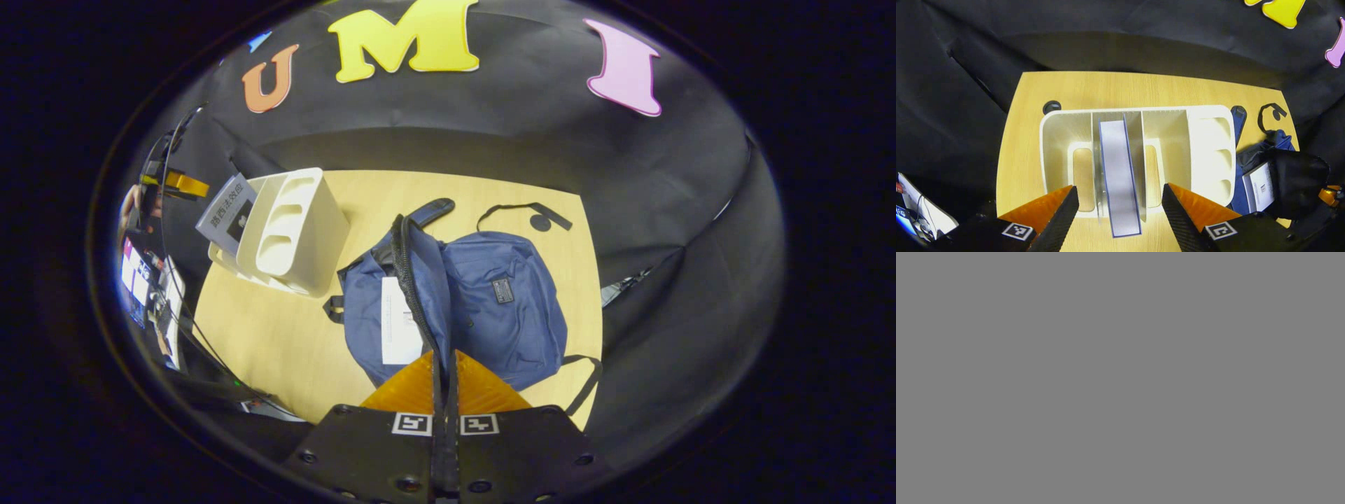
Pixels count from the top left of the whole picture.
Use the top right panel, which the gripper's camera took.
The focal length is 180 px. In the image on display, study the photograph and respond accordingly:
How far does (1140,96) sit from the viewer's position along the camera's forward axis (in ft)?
1.630

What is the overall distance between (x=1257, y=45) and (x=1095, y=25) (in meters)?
0.466

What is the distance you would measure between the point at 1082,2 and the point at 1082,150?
15.26 inches

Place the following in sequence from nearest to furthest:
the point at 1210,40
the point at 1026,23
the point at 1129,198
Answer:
the point at 1129,198 < the point at 1026,23 < the point at 1210,40

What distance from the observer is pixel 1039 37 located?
0.363 m

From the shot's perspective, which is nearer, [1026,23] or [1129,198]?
[1129,198]

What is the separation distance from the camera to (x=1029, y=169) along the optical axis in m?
0.375

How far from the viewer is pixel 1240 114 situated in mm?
488

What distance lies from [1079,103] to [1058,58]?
17.2 cm

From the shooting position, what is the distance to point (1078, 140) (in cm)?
39.7

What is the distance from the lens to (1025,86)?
46.8 cm

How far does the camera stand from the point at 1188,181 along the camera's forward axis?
0.919 ft

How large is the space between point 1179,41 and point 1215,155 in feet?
1.084

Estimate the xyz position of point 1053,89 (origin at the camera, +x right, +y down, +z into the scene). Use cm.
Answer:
(-19.7, -11.9, 47.5)

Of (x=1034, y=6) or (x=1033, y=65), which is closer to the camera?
(x=1034, y=6)

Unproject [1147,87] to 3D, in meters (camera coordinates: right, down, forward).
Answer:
(0.083, -0.134, 0.512)

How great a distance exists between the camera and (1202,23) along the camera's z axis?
31.7cm

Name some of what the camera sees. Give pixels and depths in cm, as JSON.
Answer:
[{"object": "rack", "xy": [1207, 117], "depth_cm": 28.0}]
